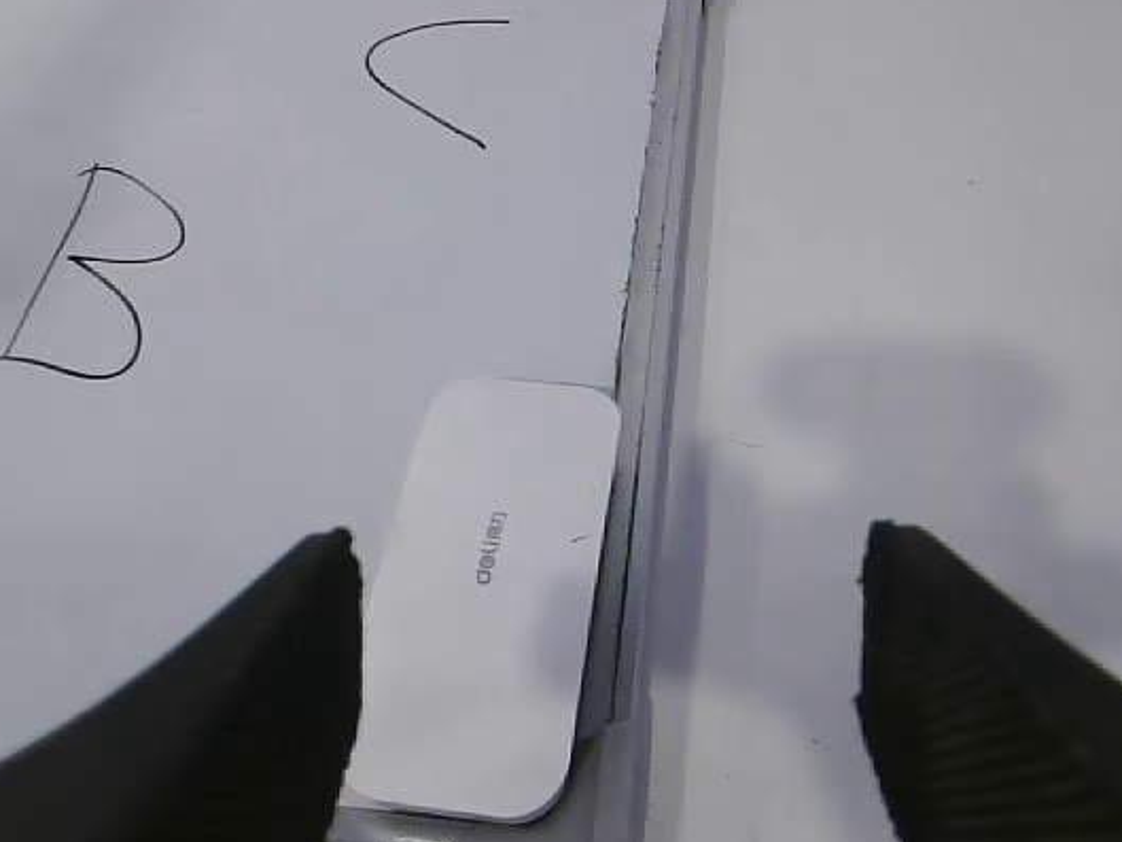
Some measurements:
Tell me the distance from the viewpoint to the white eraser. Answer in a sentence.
The z-distance from the camera to the white eraser is 28.5 cm.
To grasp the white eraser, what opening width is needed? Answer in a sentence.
Edge to edge, the white eraser spans 6.0 cm.
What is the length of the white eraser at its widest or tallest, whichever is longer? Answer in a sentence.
In the real world, the longest dimension of the white eraser is about 13.2 cm.
